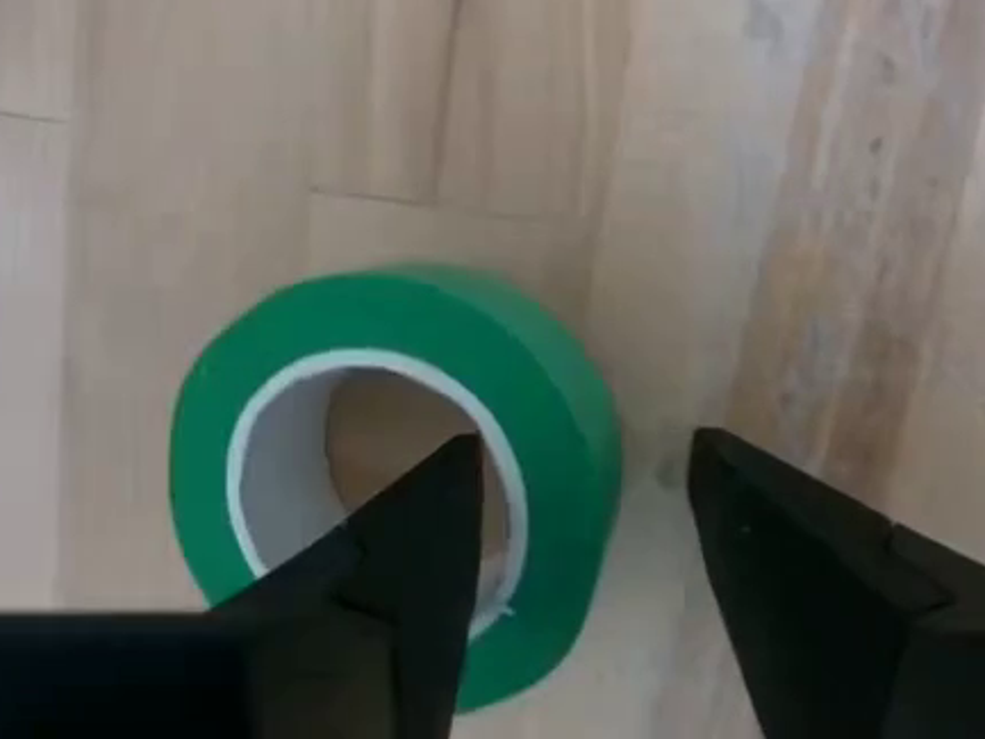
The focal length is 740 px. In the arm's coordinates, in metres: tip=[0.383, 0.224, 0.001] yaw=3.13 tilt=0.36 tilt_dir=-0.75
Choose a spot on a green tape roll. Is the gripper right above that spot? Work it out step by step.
Green tape roll: at (428, 321)
Where the gripper would land: (584, 458)
Offset right in the image ≈ -0.013 m
Offset up in the image ≈ 0.023 m
Image right, in the arm's axes = (cos(yaw), sin(yaw)) = (cos(3.13), sin(3.13)) = (-1.000, 0.012)
Image up, in the arm's axes = (-sin(yaw), cos(yaw)) = (-0.012, -1.000)
Move = offset right × image right + offset up × image up = -0.013 × (-1.000, 0.012) + 0.023 × (-0.012, -1.000) = (0.013, -0.023) m
Target = tip + move = (0.383, 0.224) + (0.013, -0.023) = (0.396, 0.201) m
Length of the move = √(0.013² + (-0.023)²) = 0.026 m
Lined up (within 0.02 m)? 0.026 ≥ 0.02, so no
